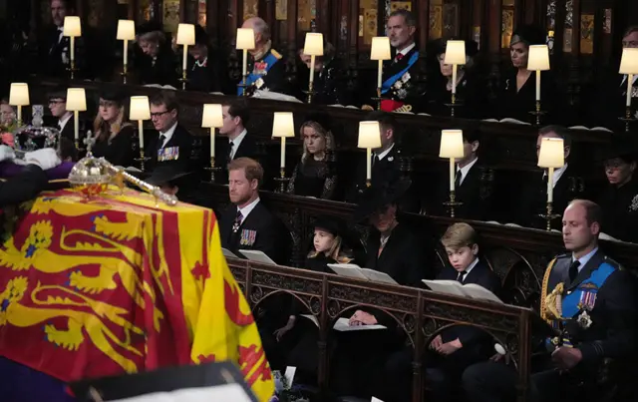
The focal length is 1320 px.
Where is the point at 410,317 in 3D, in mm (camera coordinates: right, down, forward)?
(508, 649, 7336)

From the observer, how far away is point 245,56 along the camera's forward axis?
12531 mm

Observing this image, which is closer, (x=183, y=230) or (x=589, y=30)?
(x=183, y=230)

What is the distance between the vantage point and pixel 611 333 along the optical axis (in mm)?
7332

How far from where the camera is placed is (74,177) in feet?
18.2

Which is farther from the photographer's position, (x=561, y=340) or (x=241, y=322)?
(x=561, y=340)

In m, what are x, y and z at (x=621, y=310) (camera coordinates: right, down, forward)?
(1.69, 0.61, 7.35)

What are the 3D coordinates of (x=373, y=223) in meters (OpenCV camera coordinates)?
(0.36, 0.15, 8.81)

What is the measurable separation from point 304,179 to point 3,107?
3587 millimetres

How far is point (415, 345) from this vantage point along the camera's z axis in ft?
23.9

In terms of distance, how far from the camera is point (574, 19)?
13586 mm

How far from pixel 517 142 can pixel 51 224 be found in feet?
19.0

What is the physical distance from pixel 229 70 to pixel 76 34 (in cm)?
189

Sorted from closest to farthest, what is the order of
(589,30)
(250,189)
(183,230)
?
(183,230) < (250,189) < (589,30)

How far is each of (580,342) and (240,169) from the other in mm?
2964

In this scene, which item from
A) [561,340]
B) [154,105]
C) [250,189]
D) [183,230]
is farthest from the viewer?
[154,105]

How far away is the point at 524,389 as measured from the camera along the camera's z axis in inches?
267

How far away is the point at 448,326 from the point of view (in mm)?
7109

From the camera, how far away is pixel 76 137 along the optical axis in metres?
12.4

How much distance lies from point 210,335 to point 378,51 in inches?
271

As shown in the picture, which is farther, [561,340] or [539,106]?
[539,106]

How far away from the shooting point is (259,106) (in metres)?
12.4

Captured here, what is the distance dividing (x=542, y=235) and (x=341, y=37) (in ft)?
24.2
